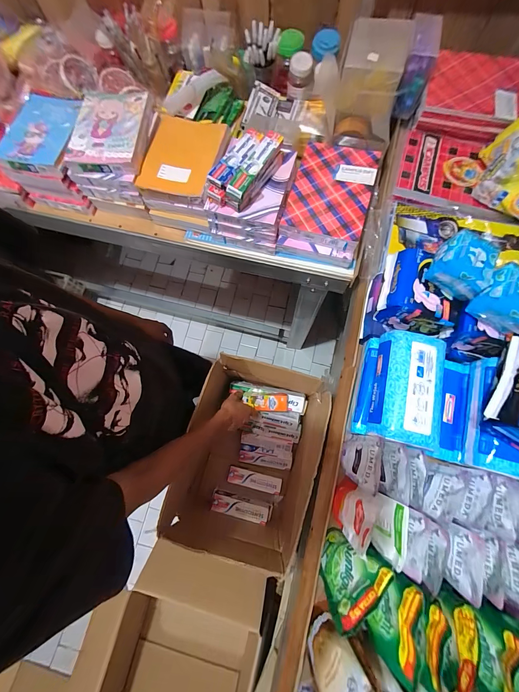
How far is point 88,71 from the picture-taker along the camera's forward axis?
0.72m

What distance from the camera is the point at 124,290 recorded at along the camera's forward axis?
4.416 feet

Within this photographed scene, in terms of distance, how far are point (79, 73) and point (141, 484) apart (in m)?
1.02

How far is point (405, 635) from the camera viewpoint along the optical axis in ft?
1.17

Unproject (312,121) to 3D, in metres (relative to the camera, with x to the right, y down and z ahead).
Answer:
(0.133, -0.568, 0.687)

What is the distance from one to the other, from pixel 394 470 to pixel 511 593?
23.8 cm

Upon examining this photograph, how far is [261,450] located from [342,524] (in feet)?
1.25

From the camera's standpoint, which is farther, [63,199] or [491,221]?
[63,199]

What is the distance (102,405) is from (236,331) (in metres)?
1.10

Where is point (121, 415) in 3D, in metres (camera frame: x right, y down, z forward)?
(-0.193, 0.097, 0.381)

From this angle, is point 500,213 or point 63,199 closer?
point 500,213

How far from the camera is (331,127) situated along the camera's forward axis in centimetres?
67.6

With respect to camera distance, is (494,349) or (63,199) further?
(63,199)

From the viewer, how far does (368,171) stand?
621mm

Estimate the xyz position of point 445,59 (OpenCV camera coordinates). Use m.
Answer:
(0.446, -0.686, 0.651)

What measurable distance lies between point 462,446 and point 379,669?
0.35 metres

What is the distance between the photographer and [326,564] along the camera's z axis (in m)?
0.46

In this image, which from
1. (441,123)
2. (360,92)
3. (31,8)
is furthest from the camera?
(31,8)

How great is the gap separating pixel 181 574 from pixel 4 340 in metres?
0.62

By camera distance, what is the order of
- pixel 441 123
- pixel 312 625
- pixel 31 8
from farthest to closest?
pixel 31 8 → pixel 441 123 → pixel 312 625

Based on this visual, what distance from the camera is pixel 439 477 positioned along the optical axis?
0.46 m

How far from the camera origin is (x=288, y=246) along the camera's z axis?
636 mm

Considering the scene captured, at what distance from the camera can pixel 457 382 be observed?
53.5 centimetres
